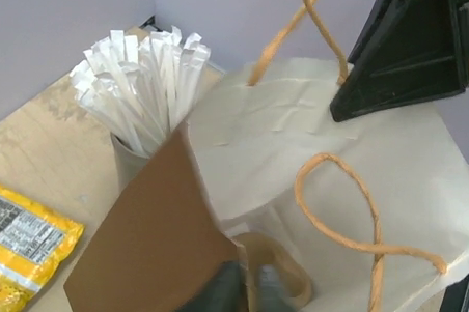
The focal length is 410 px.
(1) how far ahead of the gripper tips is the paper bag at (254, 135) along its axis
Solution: 11.7 centimeters
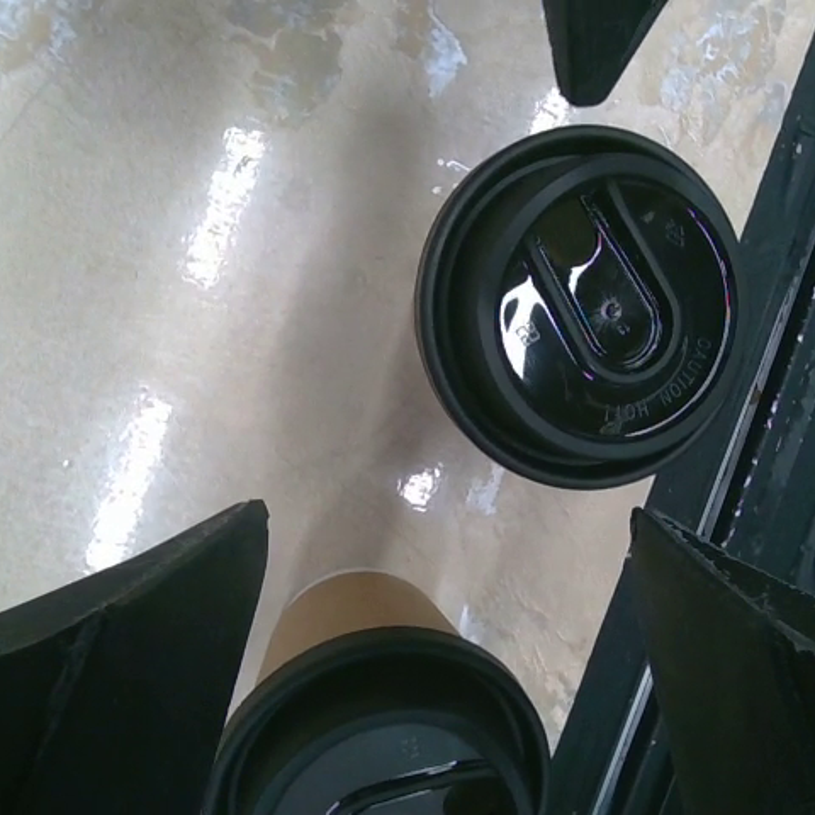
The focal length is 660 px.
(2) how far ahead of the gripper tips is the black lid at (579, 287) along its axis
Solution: 4.3 centimeters
